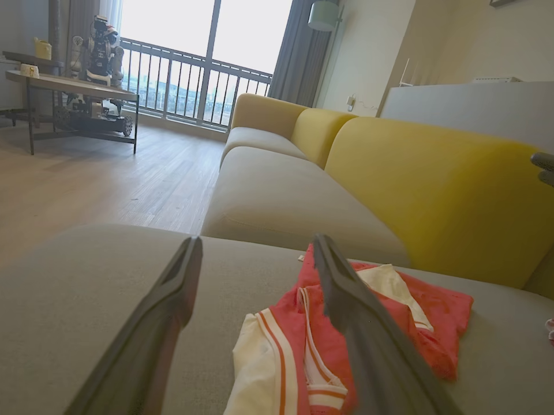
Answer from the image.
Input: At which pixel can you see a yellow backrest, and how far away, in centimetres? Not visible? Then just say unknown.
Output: (440, 190), 81.1 centimeters
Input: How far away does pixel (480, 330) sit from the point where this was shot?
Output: 41.6 centimeters
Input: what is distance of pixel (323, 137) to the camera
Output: 188.5 centimeters
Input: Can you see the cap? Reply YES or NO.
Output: NO
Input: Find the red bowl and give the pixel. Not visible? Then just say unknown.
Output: unknown
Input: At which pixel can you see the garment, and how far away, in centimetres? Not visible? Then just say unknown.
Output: (434, 312), 42.1 centimeters
